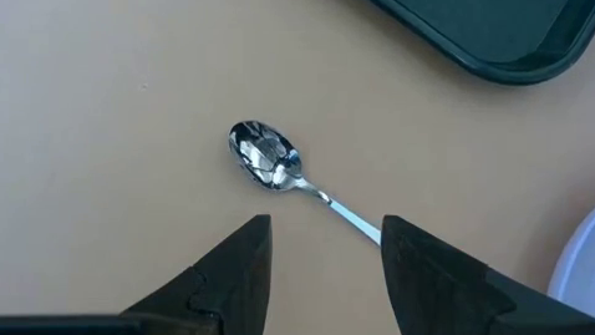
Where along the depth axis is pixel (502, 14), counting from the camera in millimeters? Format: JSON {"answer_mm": 301}
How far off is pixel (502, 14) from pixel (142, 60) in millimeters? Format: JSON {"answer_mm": 265}
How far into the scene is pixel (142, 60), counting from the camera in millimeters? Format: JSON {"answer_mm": 277}
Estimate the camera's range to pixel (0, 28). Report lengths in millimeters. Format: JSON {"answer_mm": 265}
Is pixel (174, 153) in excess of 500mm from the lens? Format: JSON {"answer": false}
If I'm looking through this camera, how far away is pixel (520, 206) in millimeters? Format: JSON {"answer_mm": 298}
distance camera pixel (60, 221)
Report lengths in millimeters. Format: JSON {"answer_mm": 251}
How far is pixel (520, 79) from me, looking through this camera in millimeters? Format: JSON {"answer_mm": 284}
